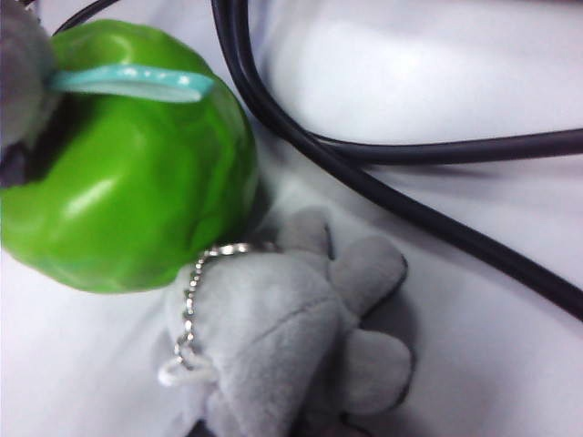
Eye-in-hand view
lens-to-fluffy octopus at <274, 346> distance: 8.4 centimetres
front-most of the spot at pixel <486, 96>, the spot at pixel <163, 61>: the spot at pixel <163, 61>
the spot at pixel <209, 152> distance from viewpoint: 10.8 centimetres
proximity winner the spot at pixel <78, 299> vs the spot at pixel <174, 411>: the spot at pixel <174, 411>
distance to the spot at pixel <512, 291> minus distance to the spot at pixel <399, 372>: 2.1 centimetres
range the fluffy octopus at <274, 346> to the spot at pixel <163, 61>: 7.7 centimetres
